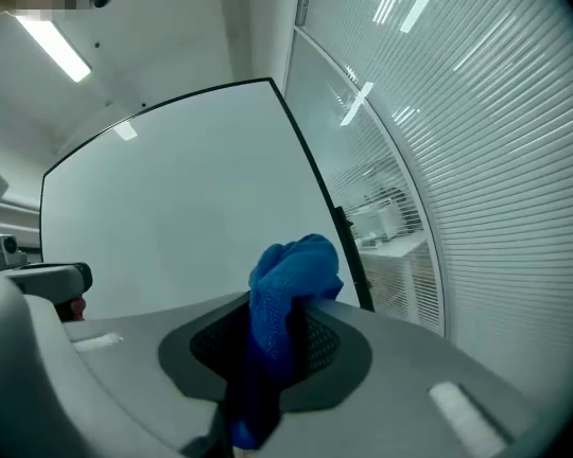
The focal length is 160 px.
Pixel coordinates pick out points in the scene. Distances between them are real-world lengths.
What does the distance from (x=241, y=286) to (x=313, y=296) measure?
35.0 centimetres

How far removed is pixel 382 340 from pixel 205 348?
7.3cm

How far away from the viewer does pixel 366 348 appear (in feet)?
0.162

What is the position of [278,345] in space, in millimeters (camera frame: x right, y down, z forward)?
(-3, 64, 79)

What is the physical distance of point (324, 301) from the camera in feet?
0.285

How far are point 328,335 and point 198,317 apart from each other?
5.9 centimetres

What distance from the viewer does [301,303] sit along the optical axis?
8.7 centimetres

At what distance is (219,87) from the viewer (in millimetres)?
421

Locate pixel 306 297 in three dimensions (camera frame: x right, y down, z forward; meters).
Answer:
(0.012, 0.040, 0.091)

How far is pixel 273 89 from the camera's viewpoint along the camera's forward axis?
17.61 inches

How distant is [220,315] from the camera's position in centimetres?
7.1

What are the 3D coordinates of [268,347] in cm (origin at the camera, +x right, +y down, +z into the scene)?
(-0.8, 6.6, 7.9)

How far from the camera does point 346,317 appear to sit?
0.068 m

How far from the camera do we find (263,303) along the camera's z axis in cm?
8.2

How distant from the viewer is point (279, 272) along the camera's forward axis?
0.088 m

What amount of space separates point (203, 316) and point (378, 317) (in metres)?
0.081

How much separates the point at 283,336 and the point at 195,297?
0.403 m
